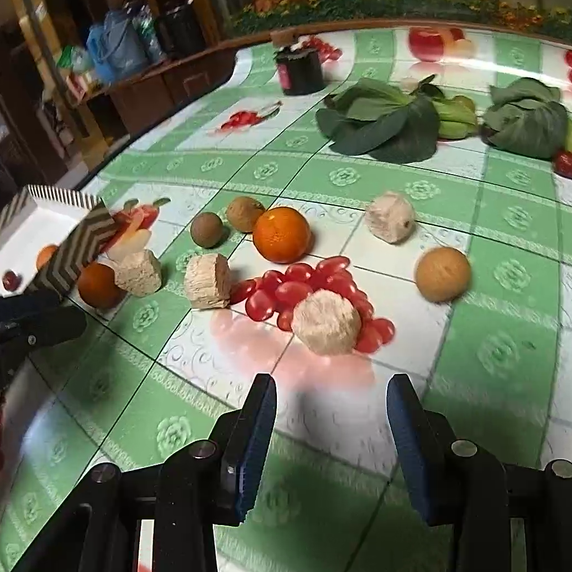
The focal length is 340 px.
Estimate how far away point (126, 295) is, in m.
0.207
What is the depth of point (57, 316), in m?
0.139
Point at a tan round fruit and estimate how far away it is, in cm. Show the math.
Position in the image: (444, 268)
Edges: (433, 249), (452, 299)
Apparent span = sqrt((452 - 433)^2 + (299 - 249)^2) = 53 px
Actual span: about 2.5 cm
Distance = focal length * actual span / apparent span = 340 * 2.5 / 53 = 16.0 cm
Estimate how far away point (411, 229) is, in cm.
19.7
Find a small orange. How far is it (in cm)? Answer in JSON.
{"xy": [97, 288], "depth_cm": 18.6}
